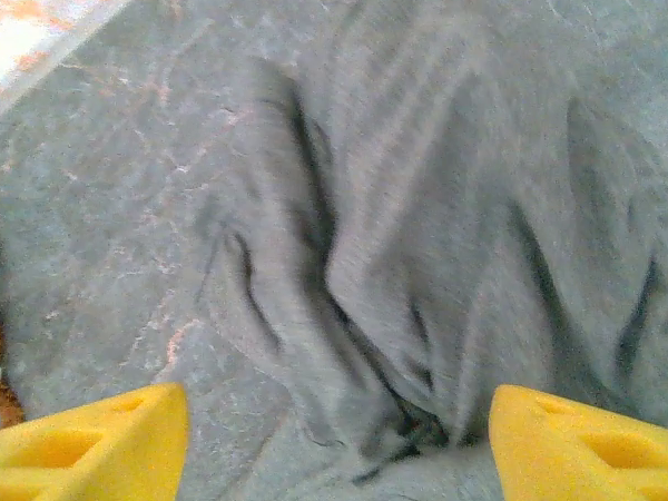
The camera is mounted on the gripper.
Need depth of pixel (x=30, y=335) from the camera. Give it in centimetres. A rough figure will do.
~45 cm
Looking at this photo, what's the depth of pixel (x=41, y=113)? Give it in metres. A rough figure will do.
~0.41 m
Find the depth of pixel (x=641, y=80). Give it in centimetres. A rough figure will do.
~18 cm
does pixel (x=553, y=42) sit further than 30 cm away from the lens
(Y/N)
N
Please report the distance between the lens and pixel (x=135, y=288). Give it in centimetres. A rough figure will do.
~36 cm
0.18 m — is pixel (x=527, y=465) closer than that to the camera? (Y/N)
Y
